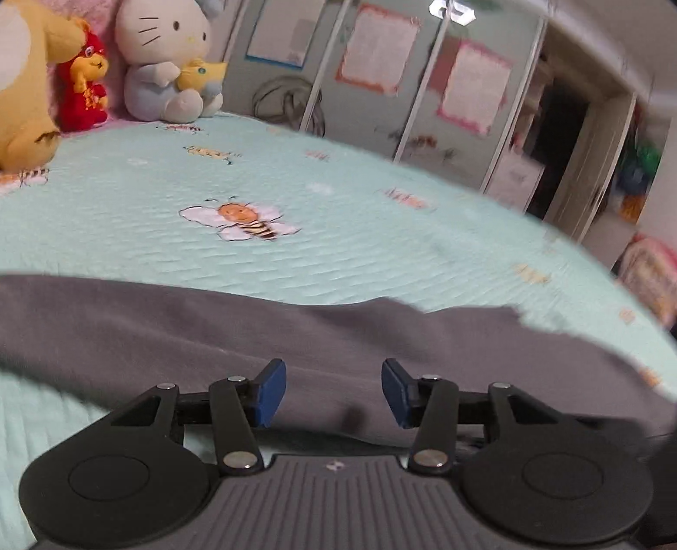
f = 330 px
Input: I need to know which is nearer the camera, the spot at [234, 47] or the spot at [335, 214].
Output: the spot at [335, 214]
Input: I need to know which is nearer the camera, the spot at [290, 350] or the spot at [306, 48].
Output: the spot at [290, 350]
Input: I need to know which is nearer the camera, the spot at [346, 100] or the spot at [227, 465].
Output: the spot at [227, 465]
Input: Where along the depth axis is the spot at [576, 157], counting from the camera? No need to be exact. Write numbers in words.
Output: eight feet
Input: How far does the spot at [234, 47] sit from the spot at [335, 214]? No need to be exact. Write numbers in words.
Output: seven feet
